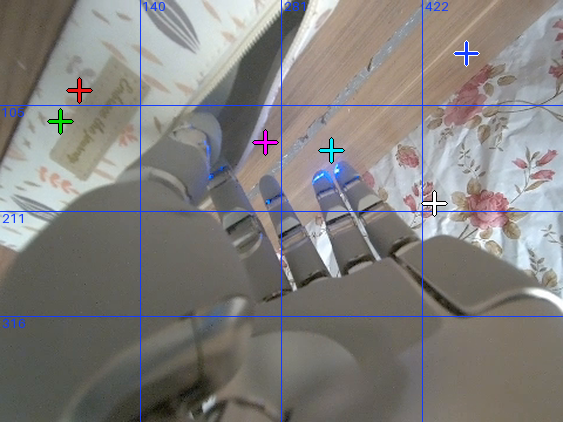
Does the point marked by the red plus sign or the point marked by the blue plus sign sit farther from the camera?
point marked by the blue plus sign
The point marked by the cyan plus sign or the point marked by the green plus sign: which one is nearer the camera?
point marked by the green plus sign
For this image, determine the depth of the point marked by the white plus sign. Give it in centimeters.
40.5
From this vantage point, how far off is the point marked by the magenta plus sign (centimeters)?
23.3
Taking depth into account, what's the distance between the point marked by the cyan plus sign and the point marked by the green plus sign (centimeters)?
25.4
